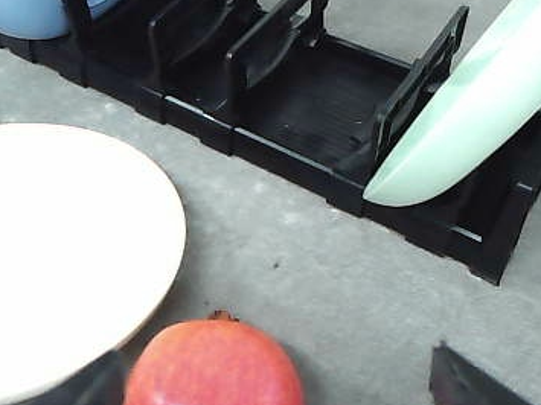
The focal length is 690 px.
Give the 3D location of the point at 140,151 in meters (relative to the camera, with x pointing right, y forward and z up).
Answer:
(-0.082, 0.439, 0.032)

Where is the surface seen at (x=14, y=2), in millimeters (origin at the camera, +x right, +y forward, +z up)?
(-151, 410, 118)

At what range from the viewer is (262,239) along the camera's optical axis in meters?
0.391

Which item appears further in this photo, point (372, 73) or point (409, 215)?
point (372, 73)

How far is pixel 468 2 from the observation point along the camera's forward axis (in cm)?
50.9

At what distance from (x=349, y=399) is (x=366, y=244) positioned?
0.091 metres

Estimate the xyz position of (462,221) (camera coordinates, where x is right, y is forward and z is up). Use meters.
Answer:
(0.102, 0.365, -0.010)

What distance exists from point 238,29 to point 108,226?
0.561 feet

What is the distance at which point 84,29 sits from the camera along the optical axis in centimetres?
45.2

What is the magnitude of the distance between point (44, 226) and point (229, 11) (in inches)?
7.50

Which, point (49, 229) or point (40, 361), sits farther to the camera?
point (49, 229)

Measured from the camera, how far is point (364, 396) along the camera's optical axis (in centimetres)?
33.0

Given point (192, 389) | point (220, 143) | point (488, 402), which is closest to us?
point (488, 402)

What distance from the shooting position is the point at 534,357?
337mm

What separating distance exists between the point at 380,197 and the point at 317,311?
7.9 cm

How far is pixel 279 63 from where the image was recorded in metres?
0.443

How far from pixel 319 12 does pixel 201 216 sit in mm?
156

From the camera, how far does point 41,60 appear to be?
48.9 cm

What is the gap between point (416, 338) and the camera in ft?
1.138

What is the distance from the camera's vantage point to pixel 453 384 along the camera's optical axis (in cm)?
11.0

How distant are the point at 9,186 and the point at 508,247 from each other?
286 mm

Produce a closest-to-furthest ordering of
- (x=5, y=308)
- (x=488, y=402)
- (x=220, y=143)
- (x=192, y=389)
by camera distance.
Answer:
(x=488, y=402) → (x=192, y=389) → (x=5, y=308) → (x=220, y=143)

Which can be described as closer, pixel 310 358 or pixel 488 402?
pixel 488 402
